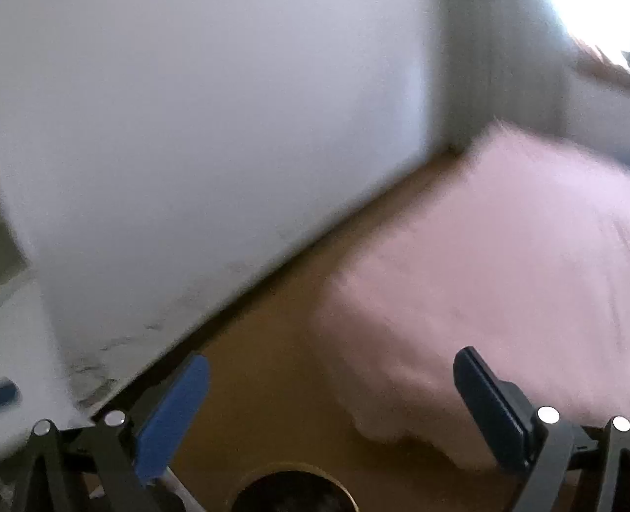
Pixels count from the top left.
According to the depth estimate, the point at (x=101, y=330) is 755 mm from the camera.
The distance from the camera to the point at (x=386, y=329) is 482 mm.
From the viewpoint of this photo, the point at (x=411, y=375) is 434 mm away.
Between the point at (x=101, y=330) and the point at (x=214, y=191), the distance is 576 mm.
